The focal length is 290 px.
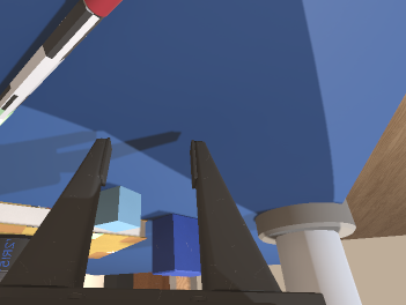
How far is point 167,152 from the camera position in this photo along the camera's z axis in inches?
6.79

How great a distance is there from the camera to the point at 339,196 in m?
0.27

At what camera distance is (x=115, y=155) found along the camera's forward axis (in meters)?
0.17

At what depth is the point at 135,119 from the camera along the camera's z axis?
13.8 cm

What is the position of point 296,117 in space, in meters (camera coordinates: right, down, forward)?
(0.045, -0.018, 0.149)

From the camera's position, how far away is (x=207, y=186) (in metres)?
0.13

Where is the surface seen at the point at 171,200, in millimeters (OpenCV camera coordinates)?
(-28, 40, 253)

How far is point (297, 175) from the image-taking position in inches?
8.72

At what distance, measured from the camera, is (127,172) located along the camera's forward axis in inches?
7.63

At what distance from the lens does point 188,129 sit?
0.492ft

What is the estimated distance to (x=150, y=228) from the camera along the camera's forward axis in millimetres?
337

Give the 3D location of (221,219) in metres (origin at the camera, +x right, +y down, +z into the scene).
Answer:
(0.006, 0.025, 0.117)
